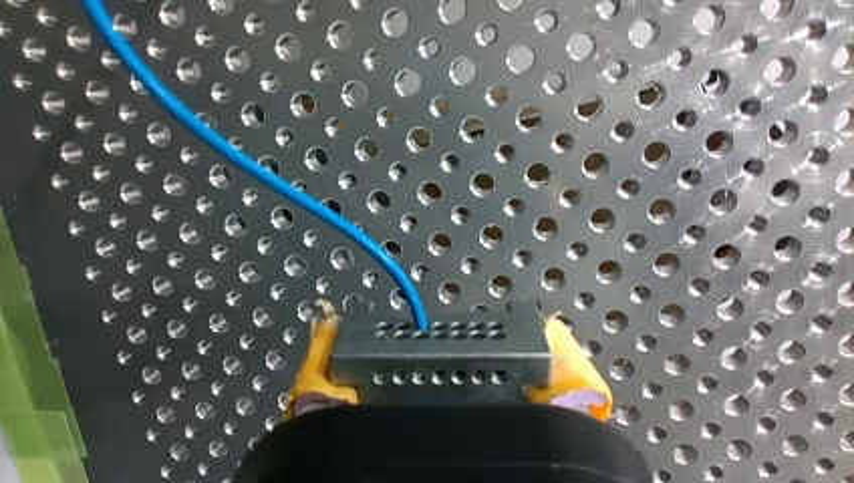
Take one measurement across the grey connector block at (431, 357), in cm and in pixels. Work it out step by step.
Actual size ≈ 4.0 cm
Endpoints: (333, 364), (547, 349)
Size in pixels = √((547 − 333)² + (364 − 349)²) = 215 px
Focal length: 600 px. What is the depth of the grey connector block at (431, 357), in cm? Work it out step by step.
Depth = focal length × actual size ÷ size in pixels = 600 × 4.0 ÷ 215 = 11.2 cm
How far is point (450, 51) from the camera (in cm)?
21.0
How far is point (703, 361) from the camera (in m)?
0.229
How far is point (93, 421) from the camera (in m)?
0.284
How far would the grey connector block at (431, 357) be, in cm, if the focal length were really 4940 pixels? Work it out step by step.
Depth = focal length × actual size ÷ size in pixels = 4940 × 4.0 ÷ 215 = 91.9 cm
